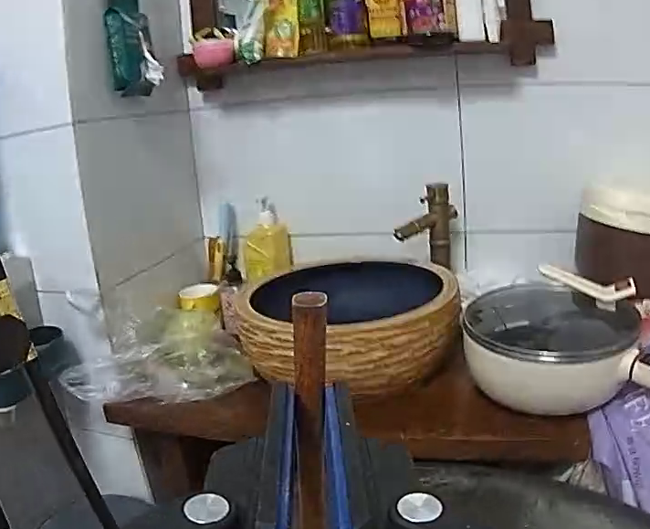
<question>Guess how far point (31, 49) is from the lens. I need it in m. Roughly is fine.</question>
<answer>Maybe 0.84 m.</answer>
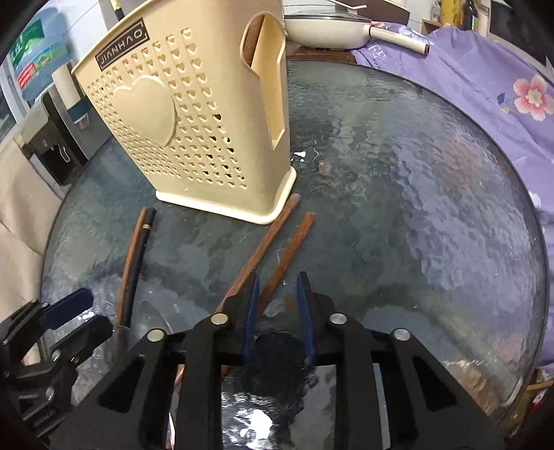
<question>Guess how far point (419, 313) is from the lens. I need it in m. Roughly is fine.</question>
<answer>Maybe 0.11 m.</answer>
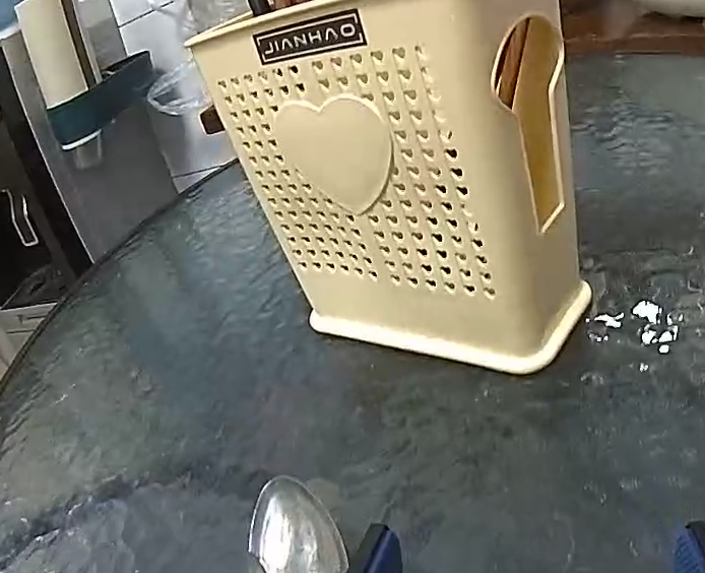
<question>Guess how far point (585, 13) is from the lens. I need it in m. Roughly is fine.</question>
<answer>Maybe 0.78 m.</answer>
